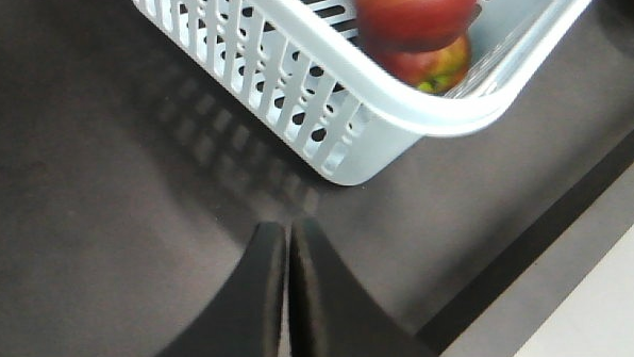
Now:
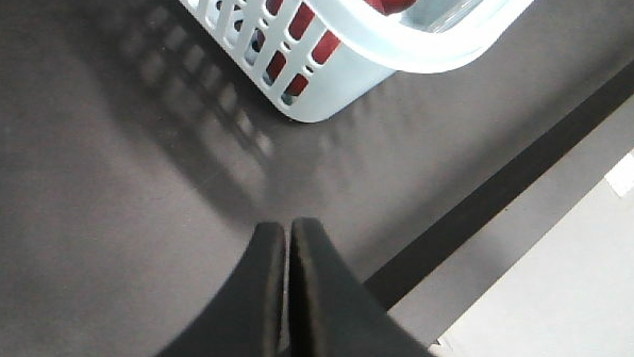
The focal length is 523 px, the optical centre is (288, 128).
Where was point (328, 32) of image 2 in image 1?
[361, 105]
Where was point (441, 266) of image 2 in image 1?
[493, 316]
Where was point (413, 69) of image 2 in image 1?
[439, 133]
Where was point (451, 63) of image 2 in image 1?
[474, 124]
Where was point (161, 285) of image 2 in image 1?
hidden
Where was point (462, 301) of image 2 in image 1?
[517, 348]
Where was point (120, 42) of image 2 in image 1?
[174, 127]
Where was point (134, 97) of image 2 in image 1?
[190, 176]
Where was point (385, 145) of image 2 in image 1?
[425, 201]
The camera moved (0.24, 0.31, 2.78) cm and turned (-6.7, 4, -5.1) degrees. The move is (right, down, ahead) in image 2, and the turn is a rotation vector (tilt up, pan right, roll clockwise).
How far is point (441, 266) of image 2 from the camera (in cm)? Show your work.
In image 1: (493, 316)
Lens distortion: small
Corrected for the turn = (493, 316) rotated by (6.7, -4, 5.1) degrees = (432, 261)
Parallax in x = 432 − 441 = -9 px, too small to triangulate
Depth by eye ≈ 27.0 cm
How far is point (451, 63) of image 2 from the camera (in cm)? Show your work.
In image 1: (474, 124)
Lens distortion: small
Corrected for the turn = (474, 124) rotated by (6.7, -4, 5.1) degrees = (437, 78)
Parallax in y = 78 − 63 = 15 px
Pixels from centre = 78 − 128 = -50 px
Depth = (focal length × move down − pixels from centre × move ahead) ÷ parallax = (523 × 0.31 − (-50) × 2.78) ÷ 15 = (162.13 − (-139)) ÷ 15 = 301.13 ÷ 15 = 20.1 cm
